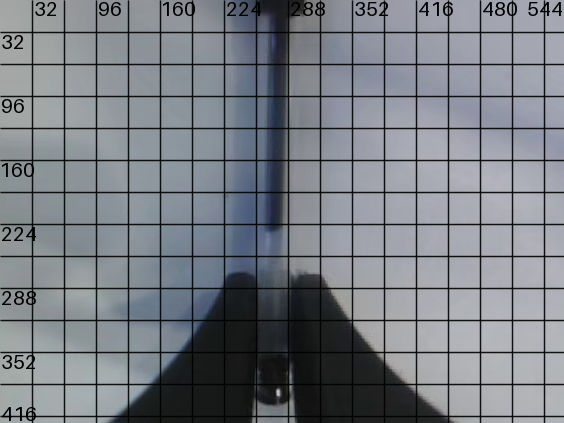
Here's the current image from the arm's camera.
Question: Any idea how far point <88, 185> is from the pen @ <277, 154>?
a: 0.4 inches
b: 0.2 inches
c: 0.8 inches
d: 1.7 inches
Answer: d: 1.7 inches

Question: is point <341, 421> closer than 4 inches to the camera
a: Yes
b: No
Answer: a: Yes

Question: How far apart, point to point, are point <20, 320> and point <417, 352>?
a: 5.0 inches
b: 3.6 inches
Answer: b: 3.6 inches

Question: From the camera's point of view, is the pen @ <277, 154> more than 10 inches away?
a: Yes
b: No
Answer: b: No

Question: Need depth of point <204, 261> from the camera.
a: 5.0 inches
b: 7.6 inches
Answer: a: 5.0 inches

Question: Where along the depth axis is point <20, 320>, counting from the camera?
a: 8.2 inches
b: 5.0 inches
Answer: b: 5.0 inches

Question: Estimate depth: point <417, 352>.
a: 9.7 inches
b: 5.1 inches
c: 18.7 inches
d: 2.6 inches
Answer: b: 5.1 inches

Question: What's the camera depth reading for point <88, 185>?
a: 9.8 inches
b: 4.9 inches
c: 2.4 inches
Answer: b: 4.9 inches

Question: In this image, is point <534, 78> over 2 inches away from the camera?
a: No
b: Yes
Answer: b: Yes

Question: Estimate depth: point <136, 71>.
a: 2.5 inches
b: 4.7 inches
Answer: b: 4.7 inches

